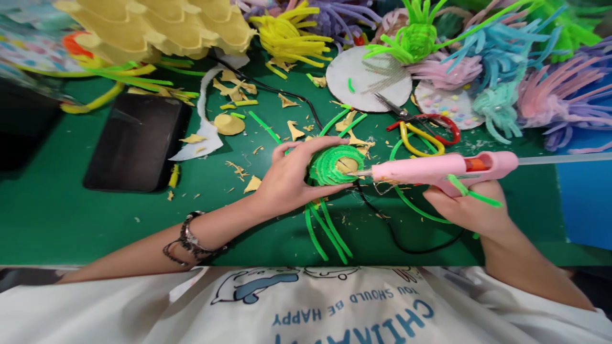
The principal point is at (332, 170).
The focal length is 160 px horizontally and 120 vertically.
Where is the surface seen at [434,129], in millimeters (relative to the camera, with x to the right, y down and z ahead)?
(172, -93, 263)

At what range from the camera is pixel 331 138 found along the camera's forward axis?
14.4 cm

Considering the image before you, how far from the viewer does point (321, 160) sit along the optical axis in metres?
0.15

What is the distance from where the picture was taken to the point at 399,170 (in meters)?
0.13

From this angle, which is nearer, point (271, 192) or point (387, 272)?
point (271, 192)

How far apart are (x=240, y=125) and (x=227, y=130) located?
0.02m

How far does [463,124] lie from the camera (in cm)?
26.2

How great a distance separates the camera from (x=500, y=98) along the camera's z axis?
0.741 feet

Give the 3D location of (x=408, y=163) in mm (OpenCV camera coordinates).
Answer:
(64, -9, 132)

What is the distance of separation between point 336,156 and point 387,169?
4.9 centimetres

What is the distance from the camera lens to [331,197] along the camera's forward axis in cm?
21.9

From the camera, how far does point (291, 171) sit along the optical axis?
14.1 centimetres

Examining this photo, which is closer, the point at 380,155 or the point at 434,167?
the point at 434,167

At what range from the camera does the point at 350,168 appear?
0.516 ft

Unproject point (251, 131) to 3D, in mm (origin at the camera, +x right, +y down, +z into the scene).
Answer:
(-118, -76, 225)

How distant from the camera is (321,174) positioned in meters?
0.15

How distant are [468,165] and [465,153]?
0.18 meters

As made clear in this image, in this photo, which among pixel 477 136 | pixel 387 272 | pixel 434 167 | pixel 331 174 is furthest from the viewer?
pixel 477 136

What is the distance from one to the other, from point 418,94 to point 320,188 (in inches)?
10.55

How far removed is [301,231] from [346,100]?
26.2 cm

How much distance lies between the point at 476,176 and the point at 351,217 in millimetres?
151

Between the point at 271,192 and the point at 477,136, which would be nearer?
the point at 271,192

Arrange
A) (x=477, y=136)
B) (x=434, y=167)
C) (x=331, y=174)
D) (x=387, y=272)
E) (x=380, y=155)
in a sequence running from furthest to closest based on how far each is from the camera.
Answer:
(x=477, y=136) → (x=380, y=155) → (x=387, y=272) → (x=331, y=174) → (x=434, y=167)
